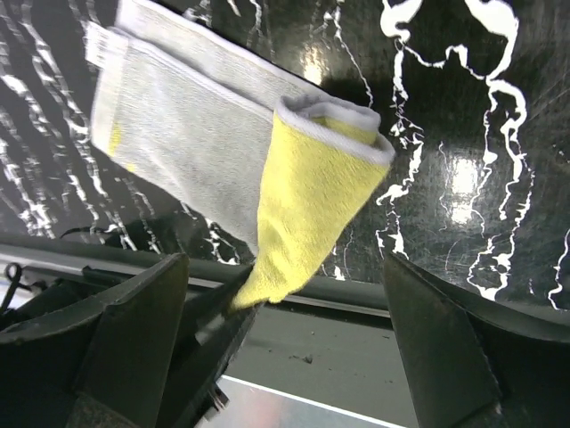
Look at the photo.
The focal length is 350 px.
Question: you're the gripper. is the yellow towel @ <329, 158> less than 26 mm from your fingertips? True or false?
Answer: false

